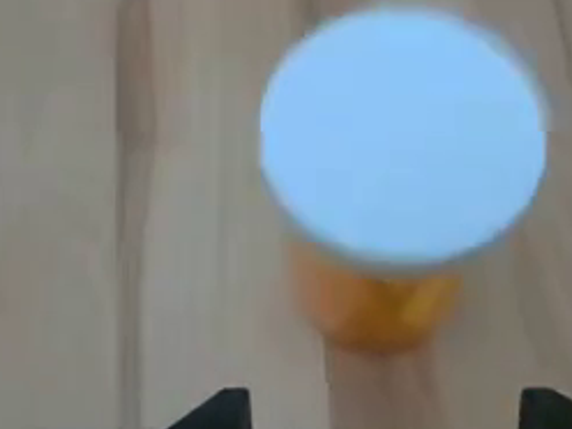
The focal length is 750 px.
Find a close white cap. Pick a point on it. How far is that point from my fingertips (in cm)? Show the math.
Where the fingertips would meet: pixel (390, 425), depth ≈ 11.0 cm
Close white cap: pixel (404, 111), depth ≈ 11.6 cm
Ahead = object depth - fingertip depth = 11.6 - 11.0 = 0.6 cm
Right of the fingertips ≈ 0.3 cm
Down from the fingertips ≈ -4.7 cm
Straight-line distance = sqrt(ahead^2 + right^2 + down^2) = sqrt(0.6^2 + 0.3^2 + (-4.7)^2) = 4.7 cm
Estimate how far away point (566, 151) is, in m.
0.187
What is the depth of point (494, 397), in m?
0.167
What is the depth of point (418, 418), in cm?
16.6
